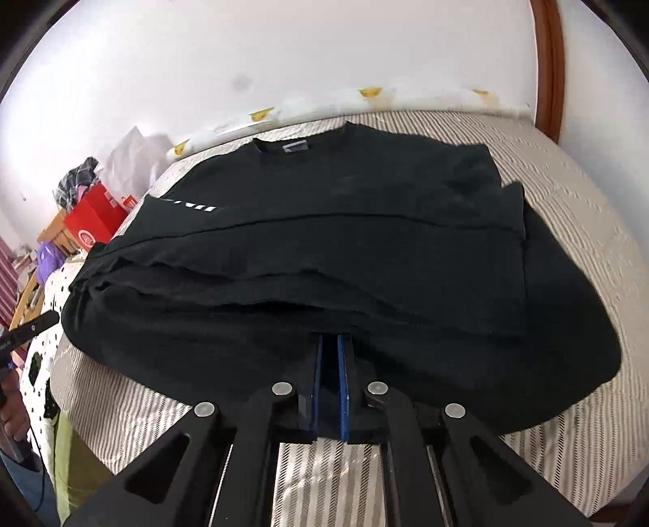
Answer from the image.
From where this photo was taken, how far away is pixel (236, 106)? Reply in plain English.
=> Looks like 47.4cm.
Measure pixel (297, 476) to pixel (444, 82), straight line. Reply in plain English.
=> Best guess: 65.8cm.
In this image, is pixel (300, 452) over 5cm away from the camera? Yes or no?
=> yes
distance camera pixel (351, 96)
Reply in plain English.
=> Roughly 41.2cm from the viewpoint.
